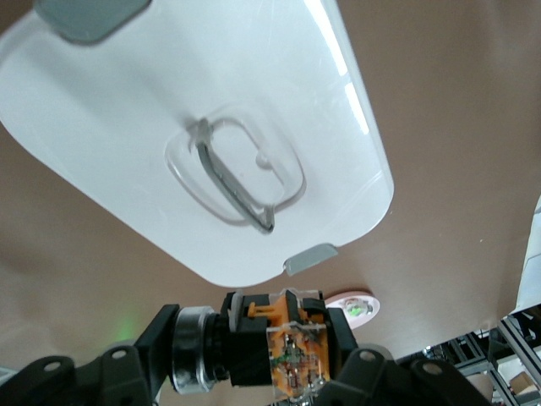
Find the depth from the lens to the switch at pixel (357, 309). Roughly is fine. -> 0.80 m.
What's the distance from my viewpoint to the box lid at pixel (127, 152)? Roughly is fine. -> 0.25 m.
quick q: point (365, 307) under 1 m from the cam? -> Yes.
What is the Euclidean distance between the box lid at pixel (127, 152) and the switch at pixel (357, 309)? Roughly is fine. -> 0.70 m.
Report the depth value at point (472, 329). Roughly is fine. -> 1.12 m.
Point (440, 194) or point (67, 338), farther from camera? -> Point (67, 338).
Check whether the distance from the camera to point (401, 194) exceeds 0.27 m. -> Yes.
